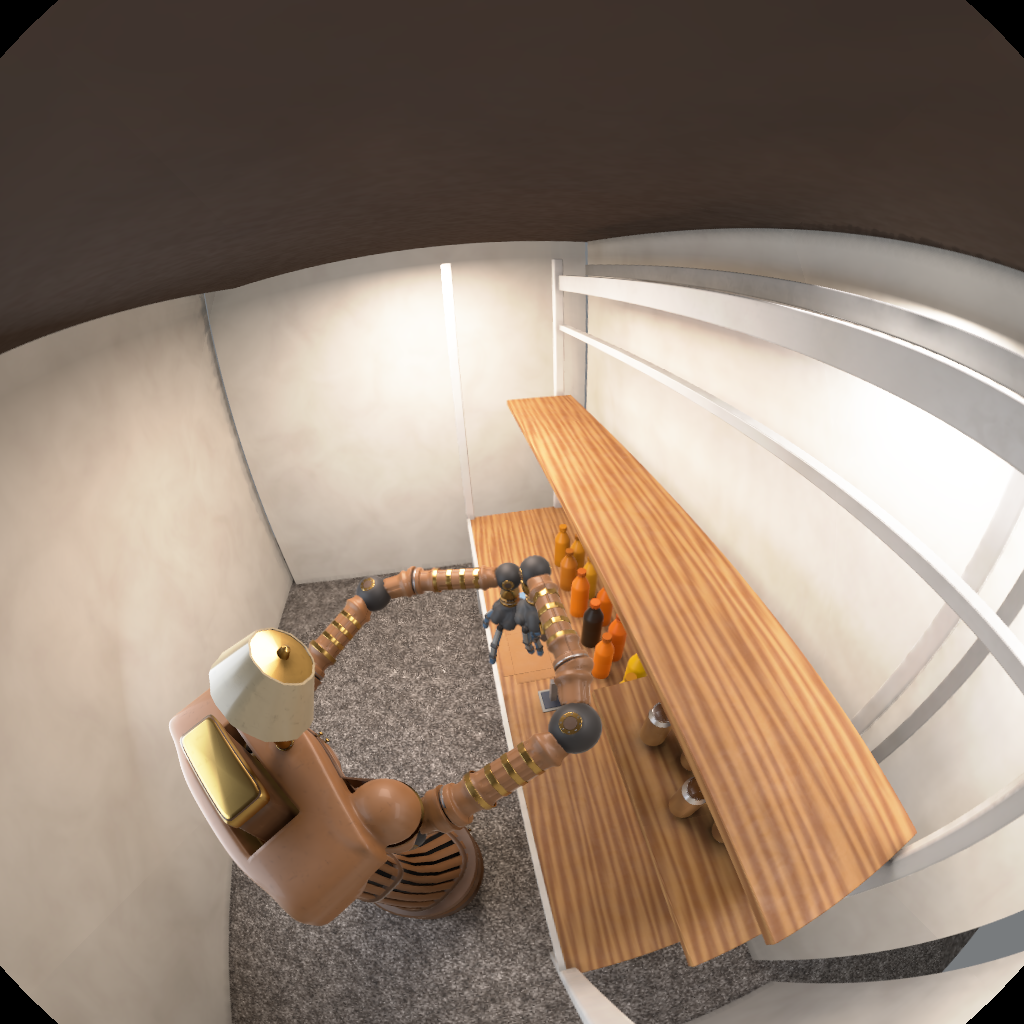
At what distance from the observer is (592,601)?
5.173 feet

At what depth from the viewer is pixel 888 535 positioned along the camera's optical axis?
0.449 meters

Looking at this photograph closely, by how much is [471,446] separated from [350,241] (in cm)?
182.3

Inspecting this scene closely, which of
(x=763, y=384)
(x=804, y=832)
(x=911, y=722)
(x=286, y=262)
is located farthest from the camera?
(x=286, y=262)

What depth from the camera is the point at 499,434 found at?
293.9 centimetres

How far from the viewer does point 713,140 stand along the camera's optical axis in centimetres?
31.5

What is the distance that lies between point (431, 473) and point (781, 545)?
242.6cm

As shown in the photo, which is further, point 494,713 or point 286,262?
point 494,713

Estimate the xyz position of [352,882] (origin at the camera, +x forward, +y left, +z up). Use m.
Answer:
(0.474, 0.278, -0.646)

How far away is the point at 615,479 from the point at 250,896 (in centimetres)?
277.5

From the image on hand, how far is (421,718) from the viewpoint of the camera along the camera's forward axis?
7.465 feet

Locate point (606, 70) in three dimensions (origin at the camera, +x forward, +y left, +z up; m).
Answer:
(0.194, -0.079, 0.367)

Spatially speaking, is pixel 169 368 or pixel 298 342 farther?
pixel 298 342

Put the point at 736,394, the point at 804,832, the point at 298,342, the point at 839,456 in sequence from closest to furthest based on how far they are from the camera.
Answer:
1. the point at 804,832
2. the point at 839,456
3. the point at 736,394
4. the point at 298,342

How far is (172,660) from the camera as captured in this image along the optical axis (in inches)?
59.68

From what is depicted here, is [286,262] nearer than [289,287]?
Yes

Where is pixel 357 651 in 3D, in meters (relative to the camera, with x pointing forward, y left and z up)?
(2.718, 1.114, -1.006)

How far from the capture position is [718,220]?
0.884 metres

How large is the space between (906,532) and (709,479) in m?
1.049

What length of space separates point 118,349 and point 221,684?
6.380 feet

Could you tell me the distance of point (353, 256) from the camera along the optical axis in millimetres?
1875

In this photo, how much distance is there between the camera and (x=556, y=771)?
1222 mm

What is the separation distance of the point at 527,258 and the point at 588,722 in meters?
2.569
